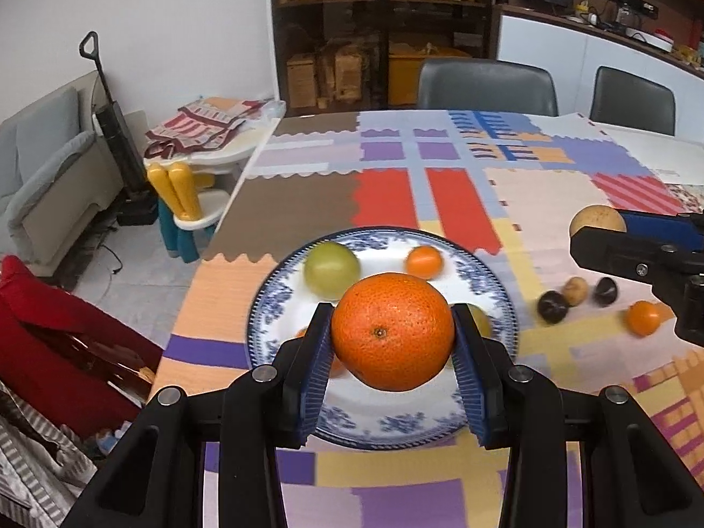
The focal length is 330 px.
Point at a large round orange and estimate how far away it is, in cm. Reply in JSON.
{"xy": [391, 327], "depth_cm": 9.5}
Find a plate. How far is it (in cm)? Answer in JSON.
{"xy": [361, 417], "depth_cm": 19.4}
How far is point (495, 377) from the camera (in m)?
0.077
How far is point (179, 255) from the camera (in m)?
1.302
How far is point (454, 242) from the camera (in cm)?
32.6
